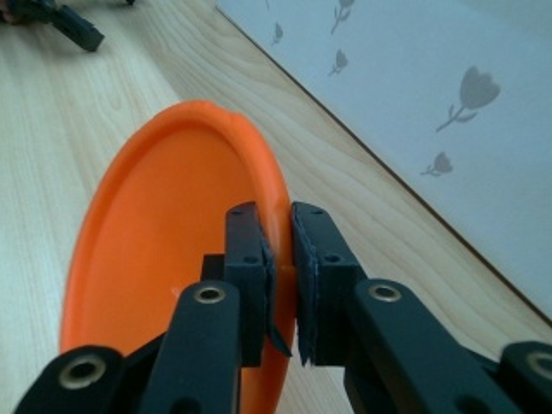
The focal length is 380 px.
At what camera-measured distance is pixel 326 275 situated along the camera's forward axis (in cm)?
7.6

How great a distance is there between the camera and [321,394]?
172mm

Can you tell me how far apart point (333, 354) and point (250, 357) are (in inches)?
0.68

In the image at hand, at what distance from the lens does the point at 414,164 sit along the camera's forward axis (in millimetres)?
226

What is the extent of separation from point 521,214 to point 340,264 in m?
0.143

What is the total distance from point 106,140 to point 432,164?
0.711 feet

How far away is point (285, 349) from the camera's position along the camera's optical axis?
89 millimetres

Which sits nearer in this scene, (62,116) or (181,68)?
(62,116)

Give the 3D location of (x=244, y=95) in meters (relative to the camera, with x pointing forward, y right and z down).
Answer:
(0.298, -0.026, -0.089)

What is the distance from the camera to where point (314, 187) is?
9.60 inches

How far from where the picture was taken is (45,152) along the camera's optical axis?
0.255 m

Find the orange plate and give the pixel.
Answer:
[163, 250]

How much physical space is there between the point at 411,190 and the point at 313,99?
106 millimetres

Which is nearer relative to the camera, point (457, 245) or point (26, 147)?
point (457, 245)

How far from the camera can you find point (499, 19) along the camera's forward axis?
155mm

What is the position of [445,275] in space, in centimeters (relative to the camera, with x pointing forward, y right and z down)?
(21.0, 9.1, 3.7)

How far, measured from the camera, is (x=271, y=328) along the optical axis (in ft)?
0.285
